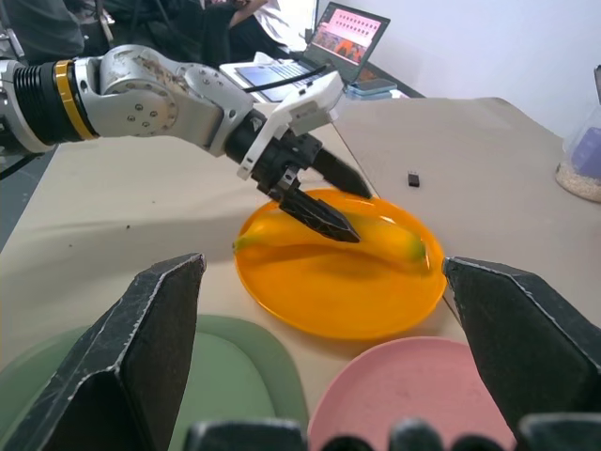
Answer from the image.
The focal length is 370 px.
Between the surface at (x=156, y=282) and the surface at (x=311, y=327), the one more in the foreground is the surface at (x=156, y=282).
Between the surface at (x=200, y=72) and the surface at (x=581, y=182), the one more in the foreground is the surface at (x=200, y=72).
The surface at (x=200, y=72) and the surface at (x=311, y=327) sit about 22.3 centimeters from each other.
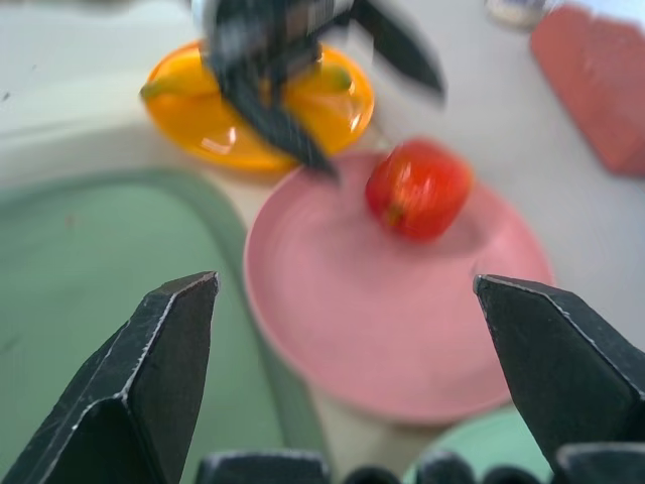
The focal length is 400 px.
Between the surface at (x=573, y=368) and the surface at (x=95, y=293), the one more in the foreground is the surface at (x=573, y=368).
Between the surface at (x=548, y=326) and the surface at (x=391, y=147), the one more in the foreground is the surface at (x=548, y=326).
The surface at (x=391, y=147) and the surface at (x=95, y=293) sit about 25.8 centimeters from each other.
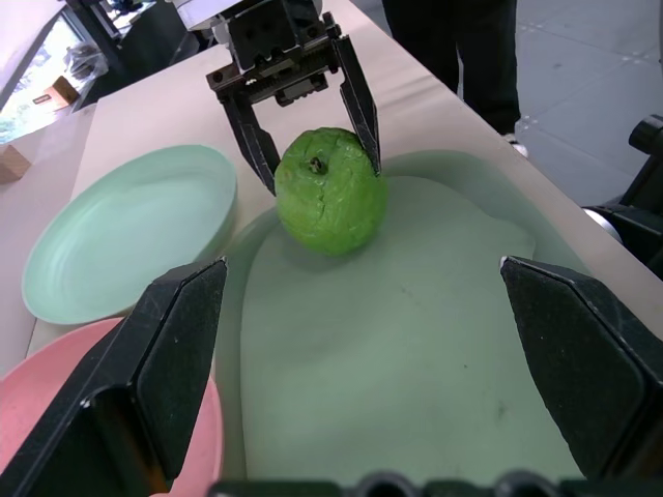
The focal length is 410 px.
Between the surface at (x=629, y=293) and the surface at (x=327, y=60), the one more in the foreground is the surface at (x=629, y=293).
Between the surface at (x=421, y=295) and the surface at (x=455, y=154), the one more in the foreground is the surface at (x=421, y=295).
The surface at (x=421, y=295) and the surface at (x=327, y=60) sit about 14.0 centimeters from each other.
